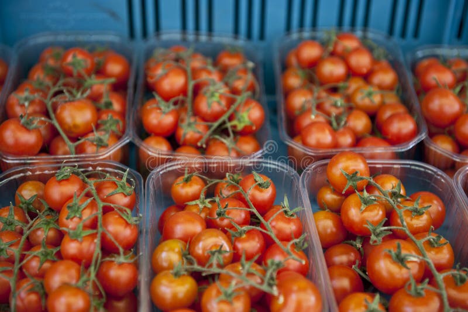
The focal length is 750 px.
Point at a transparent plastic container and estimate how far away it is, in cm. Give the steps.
Position in the image: (404, 82)
Opposite edges: (275, 75), (425, 124)
Apparent size = √((425 − 275)² + (124 − 75)²) = 158 px
Actual size ≈ 13.3 cm
Depth = focal length × actual size ÷ apparent size = 750 × 13.3 ÷ 158 = 63.1 cm
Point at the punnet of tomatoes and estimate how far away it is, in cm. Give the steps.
Position in the image: (345, 96)
Opposite edges: (276, 61), (423, 135)
Apparent size = √((423 − 276)² + (135 − 61)²) = 165 px
Actual size ≈ 13.7 cm
Depth = focal length × actual size ÷ apparent size = 750 × 13.7 ÷ 165 = 62.3 cm
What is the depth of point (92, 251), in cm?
45.7
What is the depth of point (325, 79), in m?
0.634
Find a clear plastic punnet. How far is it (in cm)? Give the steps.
Position in the image: (219, 171)
Opposite edges: (147, 202), (312, 218)
Apparent size = √((312 − 147)² + (218 − 202)²) = 166 px
Actual size ≈ 11.9 cm
Depth = focal length × actual size ÷ apparent size = 750 × 11.9 ÷ 166 = 53.8 cm
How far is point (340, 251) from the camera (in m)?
0.496
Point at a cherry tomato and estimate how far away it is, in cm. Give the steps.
Position in the image: (391, 268)
Opposite edges: (367, 274), (422, 260)
Apparent size = √((422 − 367)² + (274 − 260)²) = 57 px
Actual size ≈ 3.5 cm
Depth = focal length × actual size ÷ apparent size = 750 × 3.5 ÷ 57 = 46.1 cm
